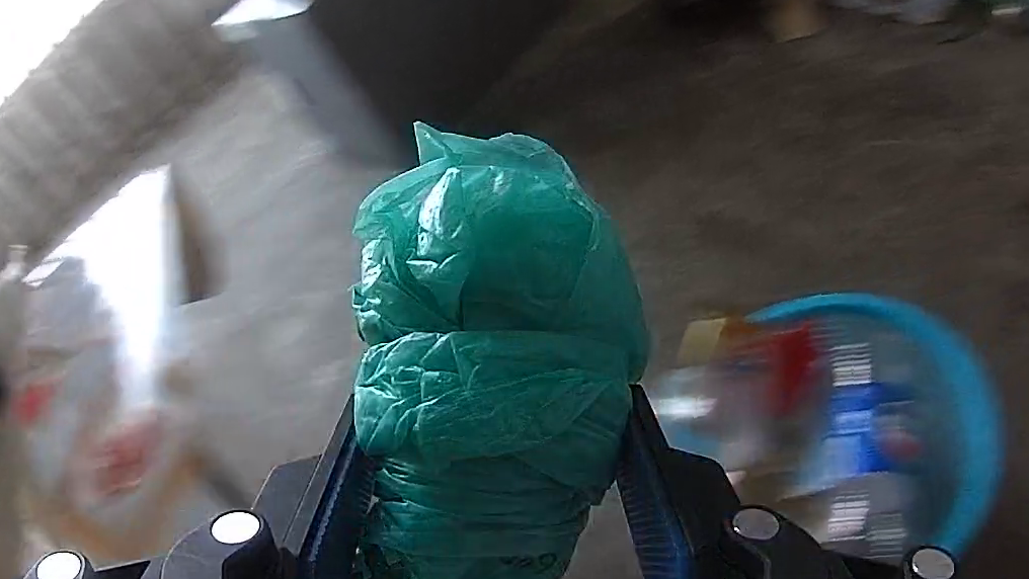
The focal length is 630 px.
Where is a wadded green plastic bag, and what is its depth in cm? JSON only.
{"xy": [499, 307], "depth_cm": 10.0}
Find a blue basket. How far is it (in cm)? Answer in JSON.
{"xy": [955, 399], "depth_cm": 37.6}
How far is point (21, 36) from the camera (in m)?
1.788
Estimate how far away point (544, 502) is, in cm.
9.7
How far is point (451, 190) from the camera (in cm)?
10.5
